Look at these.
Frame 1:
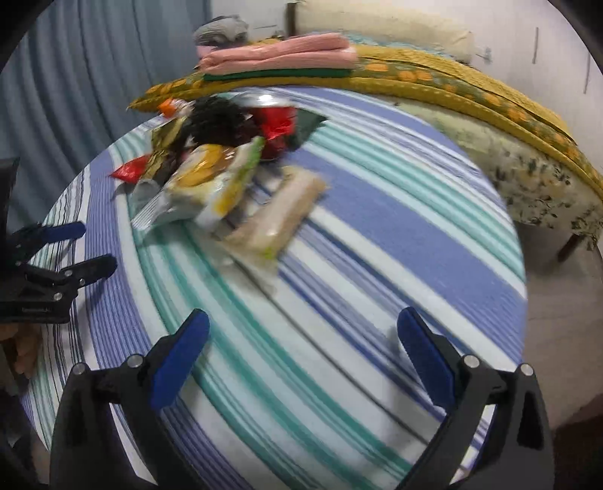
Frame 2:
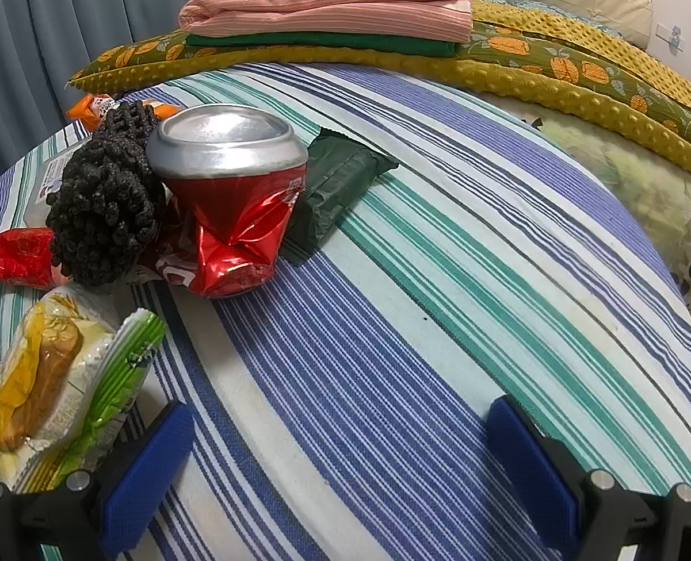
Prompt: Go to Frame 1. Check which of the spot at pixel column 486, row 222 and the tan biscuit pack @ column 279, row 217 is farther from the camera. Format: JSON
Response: {"estimate": "spot at pixel column 486, row 222"}

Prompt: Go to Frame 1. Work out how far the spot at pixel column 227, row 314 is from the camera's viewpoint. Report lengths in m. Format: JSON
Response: {"estimate_m": 0.126}

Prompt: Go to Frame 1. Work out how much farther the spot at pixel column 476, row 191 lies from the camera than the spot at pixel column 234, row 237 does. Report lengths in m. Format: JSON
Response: {"estimate_m": 0.055}

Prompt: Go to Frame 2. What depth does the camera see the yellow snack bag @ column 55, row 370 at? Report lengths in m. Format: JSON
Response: {"estimate_m": 0.067}

